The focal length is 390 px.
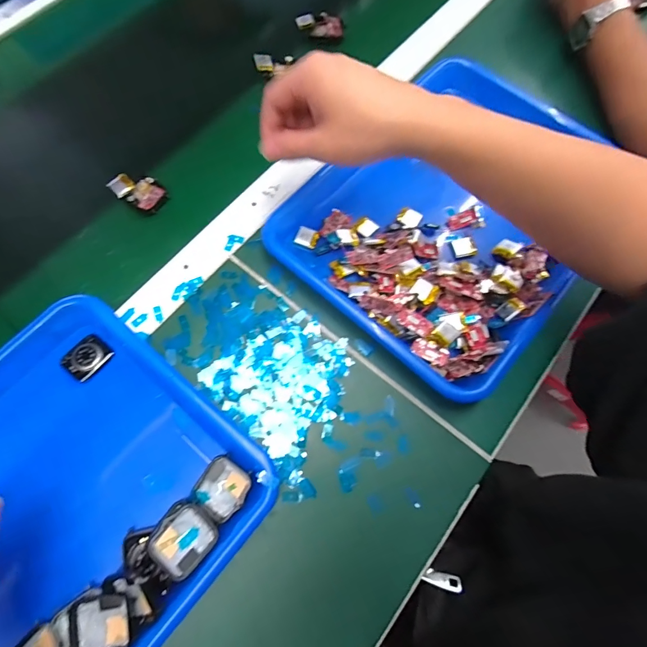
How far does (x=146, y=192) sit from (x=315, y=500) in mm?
340

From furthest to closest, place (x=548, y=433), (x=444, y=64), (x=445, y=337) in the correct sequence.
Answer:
(x=548, y=433) → (x=444, y=64) → (x=445, y=337)

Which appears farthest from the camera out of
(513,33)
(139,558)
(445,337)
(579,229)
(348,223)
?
(513,33)

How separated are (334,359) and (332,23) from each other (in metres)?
0.424

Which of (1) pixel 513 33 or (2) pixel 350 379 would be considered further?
(1) pixel 513 33

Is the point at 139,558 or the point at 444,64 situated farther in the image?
the point at 444,64

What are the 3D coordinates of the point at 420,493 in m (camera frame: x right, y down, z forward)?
(0.077, 0.140, 0.322)

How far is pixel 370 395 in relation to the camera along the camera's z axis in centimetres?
34.5

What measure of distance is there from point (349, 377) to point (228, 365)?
108 mm

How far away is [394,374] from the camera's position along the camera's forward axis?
0.356 m

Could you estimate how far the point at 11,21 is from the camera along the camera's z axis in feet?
1.495

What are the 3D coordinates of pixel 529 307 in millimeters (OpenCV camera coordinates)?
(180, -13, 367)

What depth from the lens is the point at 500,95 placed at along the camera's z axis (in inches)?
17.72

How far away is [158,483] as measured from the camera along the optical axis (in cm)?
40.8

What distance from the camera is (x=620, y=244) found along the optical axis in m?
0.288

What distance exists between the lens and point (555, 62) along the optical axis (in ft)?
1.703

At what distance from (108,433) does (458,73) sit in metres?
0.543

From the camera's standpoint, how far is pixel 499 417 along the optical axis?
1.158 feet

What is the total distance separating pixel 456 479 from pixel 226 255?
0.290 metres

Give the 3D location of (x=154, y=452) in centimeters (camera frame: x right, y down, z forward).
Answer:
(-19.1, 14.5, 41.0)

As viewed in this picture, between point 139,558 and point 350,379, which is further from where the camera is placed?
point 350,379

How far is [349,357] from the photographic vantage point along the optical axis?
356mm

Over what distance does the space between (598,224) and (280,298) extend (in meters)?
0.247
